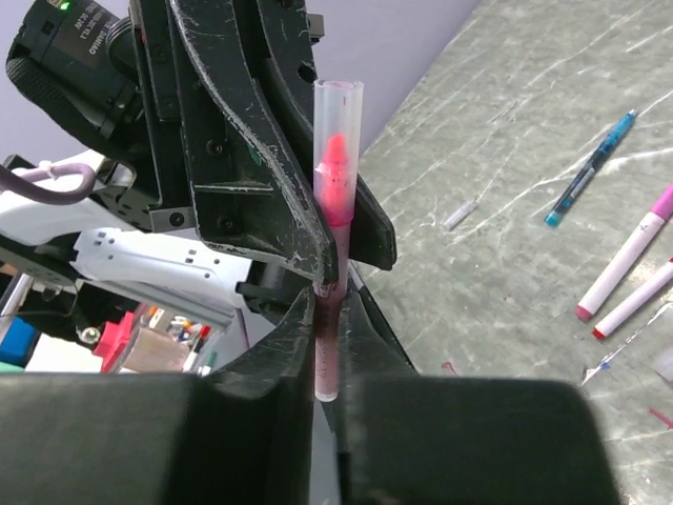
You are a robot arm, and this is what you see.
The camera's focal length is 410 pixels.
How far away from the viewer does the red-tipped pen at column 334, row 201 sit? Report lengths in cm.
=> Roughly 11.7 centimetres.
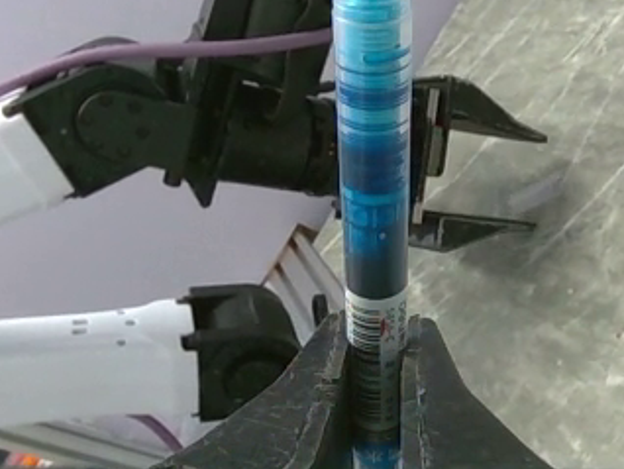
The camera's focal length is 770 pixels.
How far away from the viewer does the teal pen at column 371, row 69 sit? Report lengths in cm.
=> Roughly 9.8 centimetres.
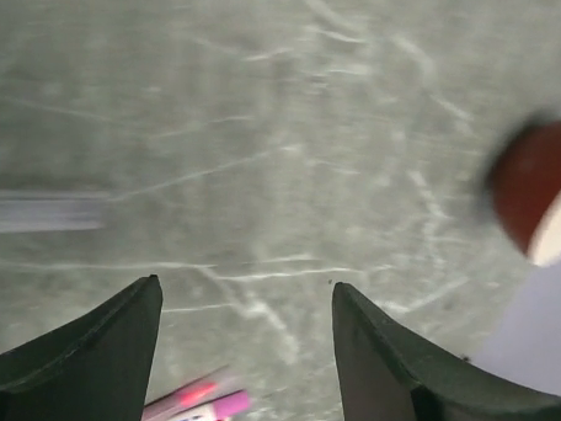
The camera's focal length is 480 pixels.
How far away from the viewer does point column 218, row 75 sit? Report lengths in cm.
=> Roughly 18.6 centimetres.
